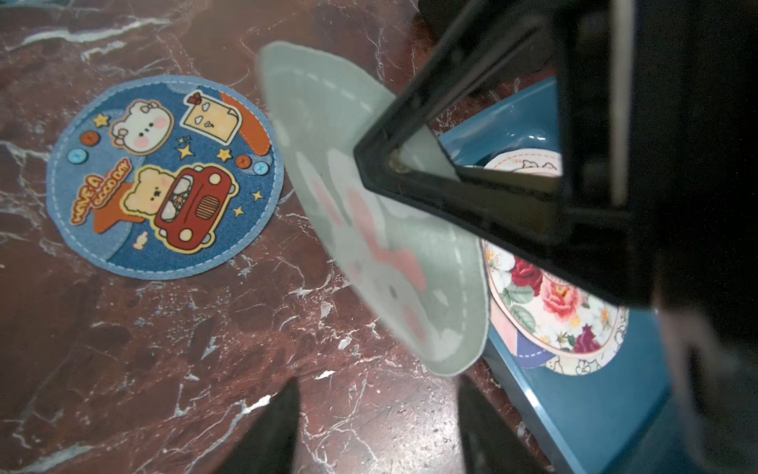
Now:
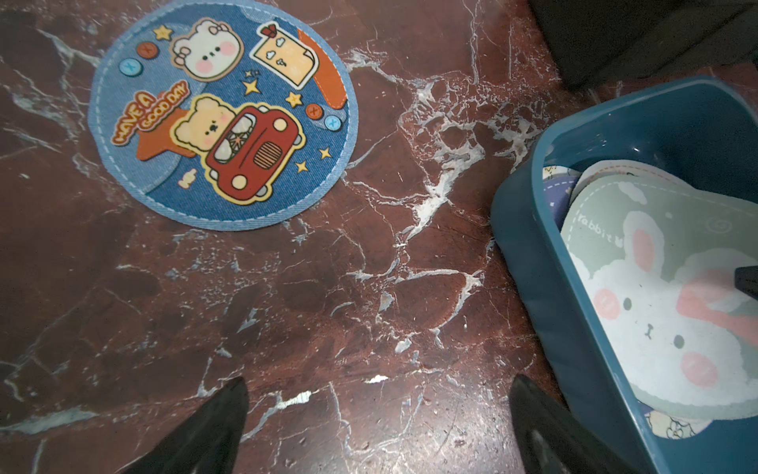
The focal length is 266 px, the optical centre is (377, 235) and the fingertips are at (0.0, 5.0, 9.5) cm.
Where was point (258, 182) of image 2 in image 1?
[202, 231]
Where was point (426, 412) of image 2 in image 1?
[370, 393]
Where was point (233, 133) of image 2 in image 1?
[175, 194]
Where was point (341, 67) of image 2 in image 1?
[263, 117]
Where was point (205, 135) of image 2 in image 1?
[151, 201]
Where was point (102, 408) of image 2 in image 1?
[96, 441]
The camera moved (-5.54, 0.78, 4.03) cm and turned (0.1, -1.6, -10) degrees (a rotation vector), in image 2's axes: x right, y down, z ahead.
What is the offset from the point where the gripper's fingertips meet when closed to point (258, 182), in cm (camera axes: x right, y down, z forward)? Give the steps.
In image 1: (202, 231)
Lens distortion: small
Without the rotation = (202, 231) rotated by (-0.1, 1.6, 10) degrees = (216, 202)
Parallax in x = 216 - 258 = -42 px
Pixels from centre = 216 - 377 = -161 px
Depth = (focal length * move right - pixels from centre * move ahead) / parallax = (266 * (-5.54) - (-161) * 4.03) / (-42) = (-1473.64 - (-648.83)) / (-42) = -824.81 / (-42) = 19.6 cm
Right of the camera ~ -8.8 cm
Down from the camera ~ -3.7 cm
From the fingertips = (right, down, depth) - fingertips = (-8.8, -3.7, 19.6) - (0.0, 5.0, 9.5) = (-8.8, -8.7, 10.1) cm
If I closed now, would that point be between the fingertips? no
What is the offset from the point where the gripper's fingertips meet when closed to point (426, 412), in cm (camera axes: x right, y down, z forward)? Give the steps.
In image 1: (370, 393)
Lens distortion: small
Without the rotation = (370, 393) rotated by (-0.1, 1.6, 10) degrees = (350, 390)
Parallax in x = 350 - 426 = -76 px
Pixels from centre = 350 - 377 = -27 px
Depth = (focal length * move right - pixels from centre * move ahead) / parallax = (266 * (-5.54) - (-27) * 4.03) / (-76) = (-1473.64 - (-108.81)) / (-76) = -1364.83 / (-76) = 18.0 cm
Right of the camera ~ 3.3 cm
Down from the camera ~ 11.3 cm
From the fingertips = (right, down, depth) - fingertips = (3.3, 11.3, 18.0) - (0.0, 5.0, 9.5) = (3.3, 6.3, 8.5) cm
If I closed now, would that point be between the fingertips? no
